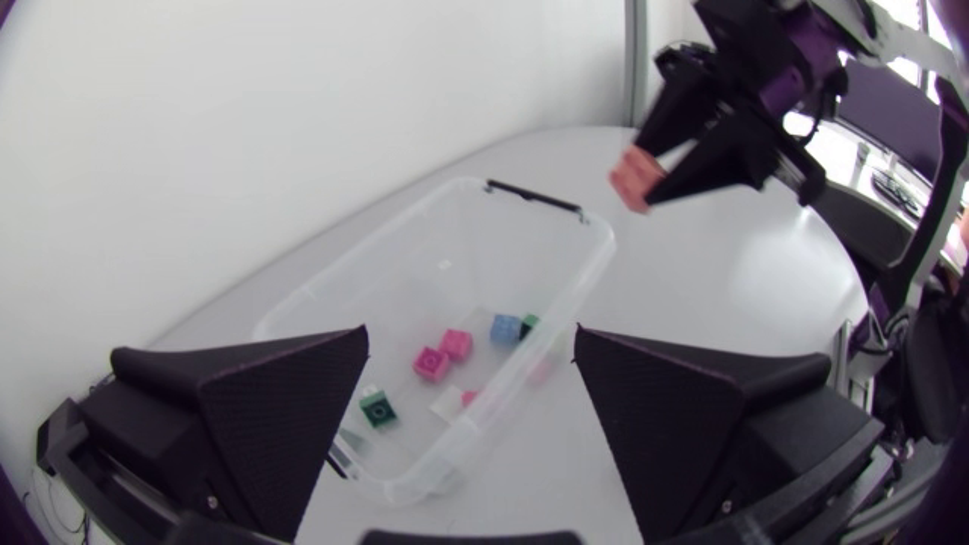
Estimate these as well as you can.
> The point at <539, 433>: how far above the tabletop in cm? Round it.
0
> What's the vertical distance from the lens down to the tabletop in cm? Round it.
36
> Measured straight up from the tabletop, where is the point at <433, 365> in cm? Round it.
2
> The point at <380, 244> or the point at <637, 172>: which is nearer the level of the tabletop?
point at <380, 244>
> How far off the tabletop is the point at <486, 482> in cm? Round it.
0
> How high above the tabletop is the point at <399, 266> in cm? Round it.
14
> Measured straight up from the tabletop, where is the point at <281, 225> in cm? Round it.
6
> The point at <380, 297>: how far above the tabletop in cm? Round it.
12
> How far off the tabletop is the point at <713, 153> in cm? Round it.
29
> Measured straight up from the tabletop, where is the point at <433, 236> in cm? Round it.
14
